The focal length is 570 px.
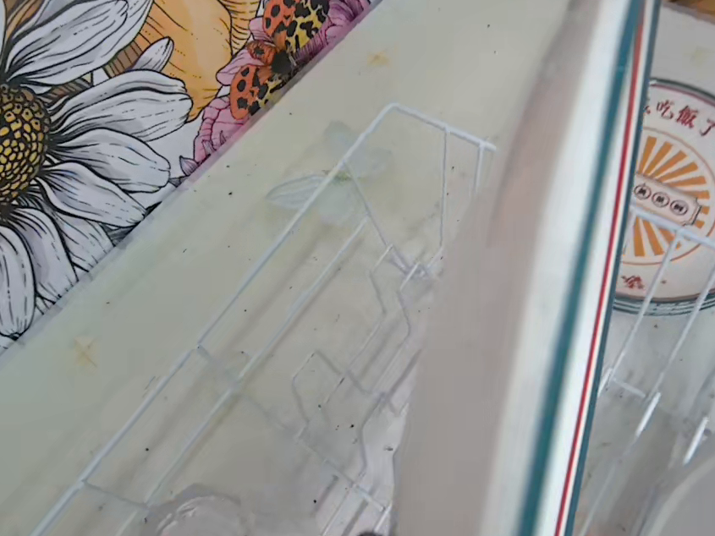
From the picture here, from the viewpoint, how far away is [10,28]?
40.8cm

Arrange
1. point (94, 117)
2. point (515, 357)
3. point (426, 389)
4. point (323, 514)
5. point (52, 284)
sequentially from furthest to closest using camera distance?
1. point (52, 284)
2. point (94, 117)
3. point (323, 514)
4. point (426, 389)
5. point (515, 357)

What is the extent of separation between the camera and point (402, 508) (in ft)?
0.26

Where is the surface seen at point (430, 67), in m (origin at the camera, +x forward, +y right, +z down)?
(0.563, 0.075, -0.190)

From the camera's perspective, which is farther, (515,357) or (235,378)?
(235,378)

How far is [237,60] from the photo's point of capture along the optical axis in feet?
1.84

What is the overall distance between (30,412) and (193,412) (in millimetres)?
135

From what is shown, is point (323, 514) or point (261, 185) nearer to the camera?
point (323, 514)

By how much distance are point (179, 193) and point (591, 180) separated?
0.54m

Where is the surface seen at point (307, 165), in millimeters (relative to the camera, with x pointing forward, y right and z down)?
(535, -44, -91)

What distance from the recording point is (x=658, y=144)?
43.7 centimetres

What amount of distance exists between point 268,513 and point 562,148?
28.3 centimetres

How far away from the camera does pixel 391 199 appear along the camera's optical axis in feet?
1.63

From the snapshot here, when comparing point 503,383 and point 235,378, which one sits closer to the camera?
point 503,383

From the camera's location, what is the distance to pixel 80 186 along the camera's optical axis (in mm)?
505

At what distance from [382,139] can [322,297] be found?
0.16 m

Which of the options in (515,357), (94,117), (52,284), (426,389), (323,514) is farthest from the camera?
(52,284)

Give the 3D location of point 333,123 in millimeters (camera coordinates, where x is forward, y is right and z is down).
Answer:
(553, -21, -133)

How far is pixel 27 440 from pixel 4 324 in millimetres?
108

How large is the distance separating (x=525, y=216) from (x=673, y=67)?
53.9 cm

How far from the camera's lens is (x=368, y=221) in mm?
491

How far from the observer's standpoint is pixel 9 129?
441mm

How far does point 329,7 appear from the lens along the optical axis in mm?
615
